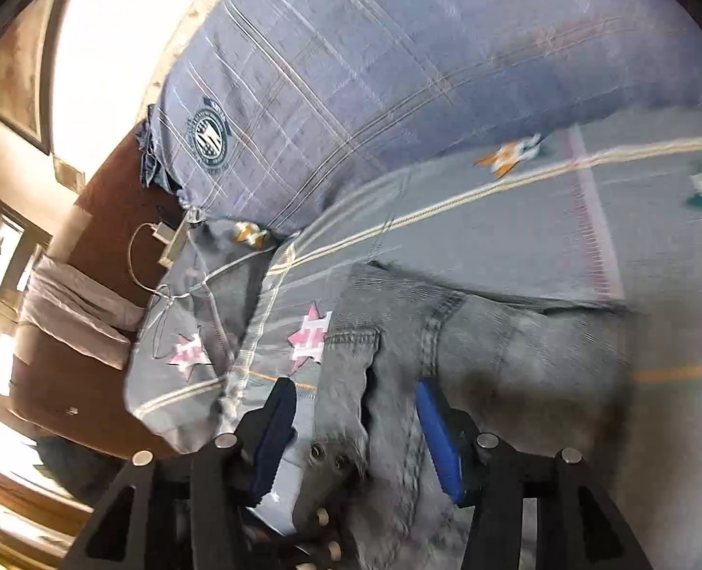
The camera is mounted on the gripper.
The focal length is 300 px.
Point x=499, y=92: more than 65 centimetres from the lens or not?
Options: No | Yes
No
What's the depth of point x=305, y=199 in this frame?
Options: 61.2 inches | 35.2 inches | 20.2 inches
20.2 inches
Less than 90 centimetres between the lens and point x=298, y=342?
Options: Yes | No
Yes
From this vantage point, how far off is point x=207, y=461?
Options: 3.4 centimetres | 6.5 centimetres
6.5 centimetres
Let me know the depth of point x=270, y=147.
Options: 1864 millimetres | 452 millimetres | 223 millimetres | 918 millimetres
452 millimetres
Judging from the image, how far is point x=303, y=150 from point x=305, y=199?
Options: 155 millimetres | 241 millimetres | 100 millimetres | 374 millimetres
100 millimetres
